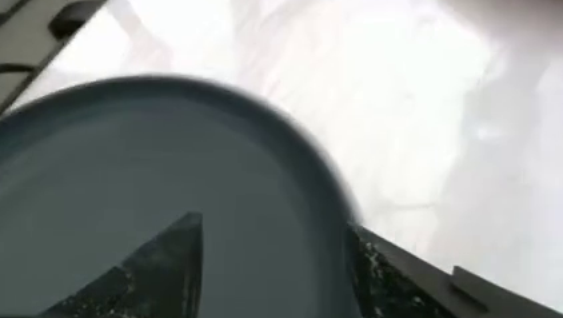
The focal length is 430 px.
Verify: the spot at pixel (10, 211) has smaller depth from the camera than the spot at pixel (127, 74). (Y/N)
Y
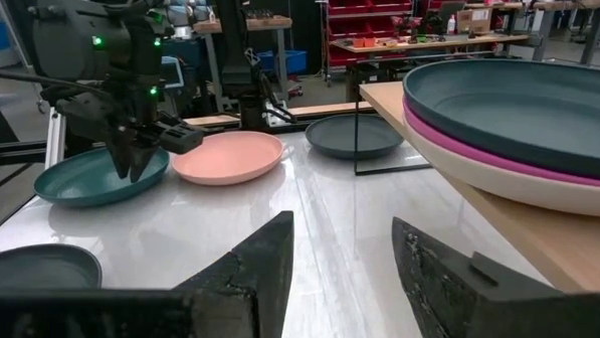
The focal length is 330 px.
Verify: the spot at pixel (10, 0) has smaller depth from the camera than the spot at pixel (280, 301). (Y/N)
N
